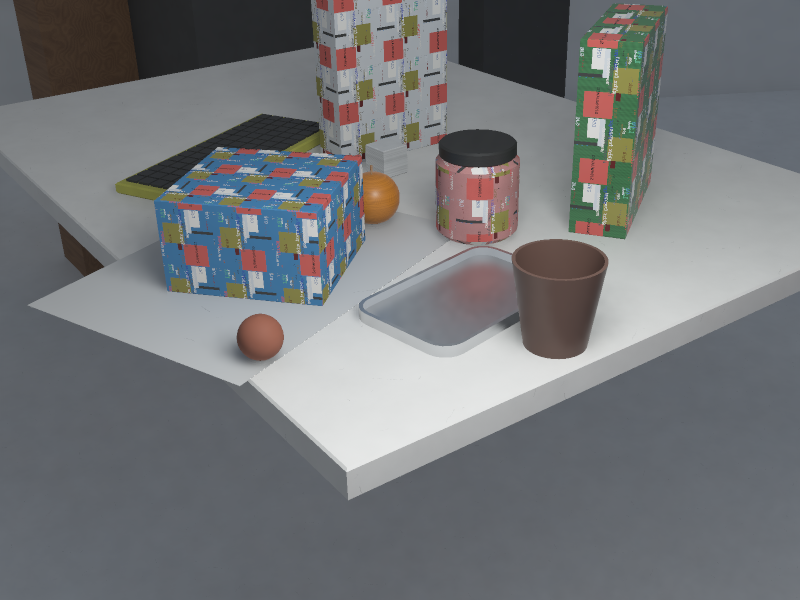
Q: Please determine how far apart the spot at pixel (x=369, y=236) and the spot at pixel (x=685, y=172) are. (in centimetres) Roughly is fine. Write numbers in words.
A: forty-two centimetres
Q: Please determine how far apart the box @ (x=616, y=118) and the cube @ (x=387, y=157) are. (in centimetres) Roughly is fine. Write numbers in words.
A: thirty-two centimetres
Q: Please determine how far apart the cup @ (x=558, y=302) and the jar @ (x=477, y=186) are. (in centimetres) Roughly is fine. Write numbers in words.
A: twenty-four centimetres
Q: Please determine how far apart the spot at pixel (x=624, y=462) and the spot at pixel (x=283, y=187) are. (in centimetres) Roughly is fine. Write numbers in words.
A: one hundred thirty-five centimetres
